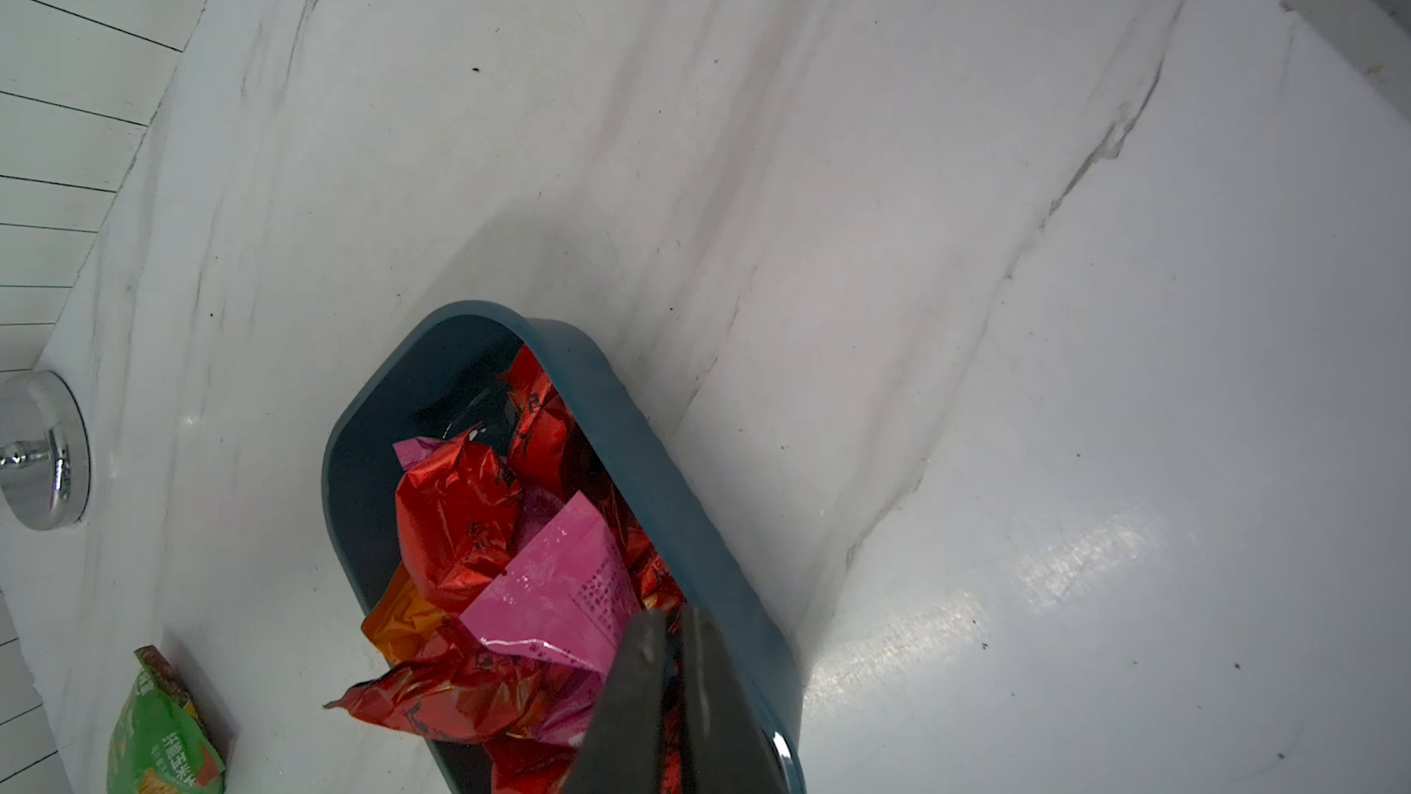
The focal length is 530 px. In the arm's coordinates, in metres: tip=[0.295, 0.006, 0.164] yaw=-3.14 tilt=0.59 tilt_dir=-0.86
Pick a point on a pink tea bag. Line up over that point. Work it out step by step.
Pink tea bag: pixel (557, 608)
Where the gripper would land: (814, 455)
Gap right in the picture ≈ -0.073 m
Gap up in the picture ≈ -0.040 m
Picture right, in the arm's axes = (cos(yaw), sin(yaw)) = (cos(-3.14), sin(-3.14)) = (-1.000, -0.002)
Picture up, in the arm's axes = (-sin(yaw), cos(yaw)) = (0.002, -1.000)
Move = gap right × picture right + gap up × picture up = -0.073 × (-1.000, -0.002) + (-0.040) × (0.002, -1.000) = (0.073, 0.040) m
Target = tip + move = (0.295, 0.006) + (0.073, 0.040) = (0.368, 0.046) m
Distance to move = √(0.073² + 0.040²) = 0.083 m
Lined up before moving (within 0.02 m)? 0.083 ≥ 0.02, so no
